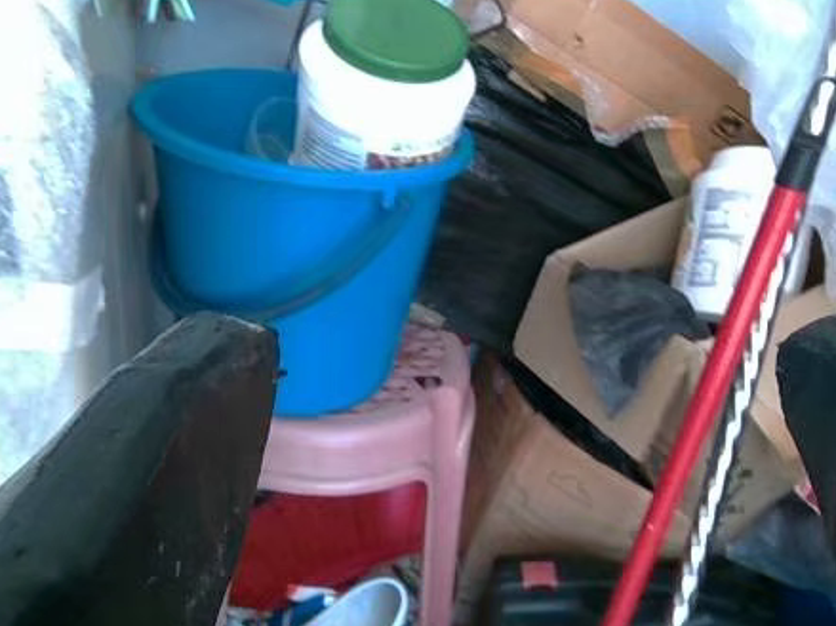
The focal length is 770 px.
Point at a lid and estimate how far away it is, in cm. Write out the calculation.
Pixel: (397, 35)
Edge pixels: (325, 14), (464, 53)
Span in the image = √((464 - 325)² + (53 - 14)²) = 144 px
True span ≈ 10.9 cm
Distance from the camera = focal length × true span / span in the image = 770 × 10.9 / 144 = 58.3 cm
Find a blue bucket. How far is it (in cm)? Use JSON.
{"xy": [311, 254], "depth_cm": 59.7}
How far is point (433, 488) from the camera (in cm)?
80.5
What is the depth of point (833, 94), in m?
0.582
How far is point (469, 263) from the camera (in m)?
0.870
